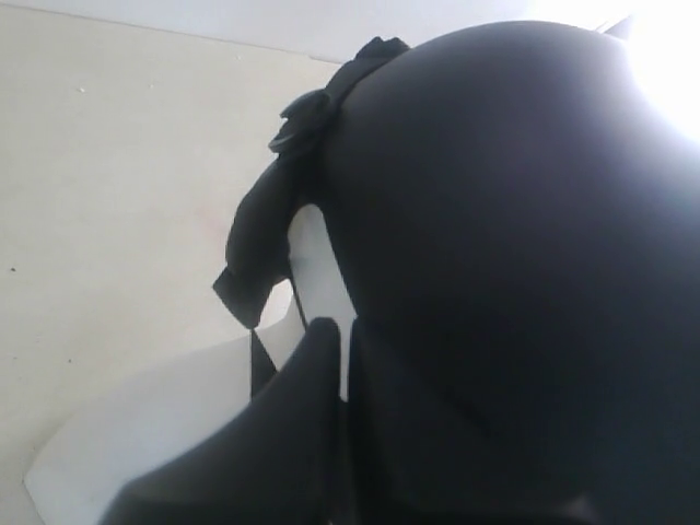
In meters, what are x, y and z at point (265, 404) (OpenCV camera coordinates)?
(-0.012, 0.024, 0.079)

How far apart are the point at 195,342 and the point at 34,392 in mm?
132

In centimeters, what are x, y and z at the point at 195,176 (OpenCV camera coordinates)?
(-16.4, -6.6, 57.7)

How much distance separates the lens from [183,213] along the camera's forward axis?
0.535 meters

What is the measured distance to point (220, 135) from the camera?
2.124 ft

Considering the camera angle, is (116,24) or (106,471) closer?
(106,471)

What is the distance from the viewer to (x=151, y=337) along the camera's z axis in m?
0.437

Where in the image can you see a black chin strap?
(261, 252)

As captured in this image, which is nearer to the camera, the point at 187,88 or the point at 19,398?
the point at 19,398

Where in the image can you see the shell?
[526,275]

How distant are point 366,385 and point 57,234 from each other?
16.18 inches

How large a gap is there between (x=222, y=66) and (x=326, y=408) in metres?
0.721

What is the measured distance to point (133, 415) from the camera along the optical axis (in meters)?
0.390

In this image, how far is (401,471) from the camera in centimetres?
5.9

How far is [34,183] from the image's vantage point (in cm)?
43.5

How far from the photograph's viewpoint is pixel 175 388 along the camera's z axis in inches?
16.70

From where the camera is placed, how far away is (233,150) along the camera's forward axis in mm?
651

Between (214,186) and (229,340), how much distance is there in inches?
7.29
